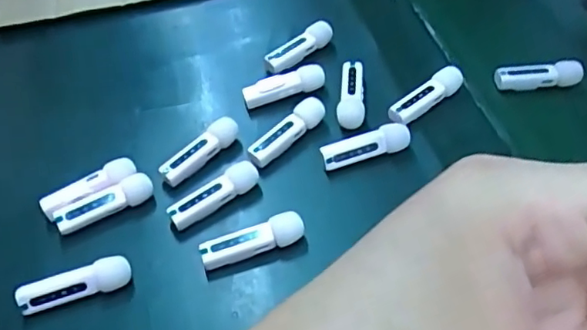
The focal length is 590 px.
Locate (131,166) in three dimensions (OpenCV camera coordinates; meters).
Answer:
(-0.109, 0.001, 0.397)

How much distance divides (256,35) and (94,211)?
0.223 m

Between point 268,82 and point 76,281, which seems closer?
point 76,281

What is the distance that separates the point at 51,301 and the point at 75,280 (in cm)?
1.7

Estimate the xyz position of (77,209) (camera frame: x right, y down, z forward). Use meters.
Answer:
(-0.138, 0.028, 0.377)

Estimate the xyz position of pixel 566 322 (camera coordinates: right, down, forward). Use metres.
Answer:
(0.059, 0.034, 0.128)

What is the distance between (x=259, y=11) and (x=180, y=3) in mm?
75

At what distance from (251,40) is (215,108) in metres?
0.092

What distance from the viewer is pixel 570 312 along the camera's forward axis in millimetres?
128

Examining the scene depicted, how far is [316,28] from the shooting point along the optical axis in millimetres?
483

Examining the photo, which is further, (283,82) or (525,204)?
(283,82)

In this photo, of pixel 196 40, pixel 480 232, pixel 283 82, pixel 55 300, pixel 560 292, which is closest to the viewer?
pixel 480 232

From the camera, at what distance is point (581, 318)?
12.9 centimetres

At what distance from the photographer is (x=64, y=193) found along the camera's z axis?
386 mm

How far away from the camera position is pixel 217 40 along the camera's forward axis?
0.521 metres

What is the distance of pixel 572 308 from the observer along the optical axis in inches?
5.05

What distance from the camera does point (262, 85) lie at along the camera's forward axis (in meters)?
0.445

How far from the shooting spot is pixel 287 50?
477mm

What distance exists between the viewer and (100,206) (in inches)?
15.08

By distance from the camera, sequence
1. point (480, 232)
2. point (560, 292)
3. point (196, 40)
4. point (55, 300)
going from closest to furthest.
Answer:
1. point (480, 232)
2. point (560, 292)
3. point (55, 300)
4. point (196, 40)

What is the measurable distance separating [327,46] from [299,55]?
0.027 meters

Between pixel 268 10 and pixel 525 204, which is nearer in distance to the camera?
pixel 525 204

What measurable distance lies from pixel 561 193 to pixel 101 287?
0.980 ft
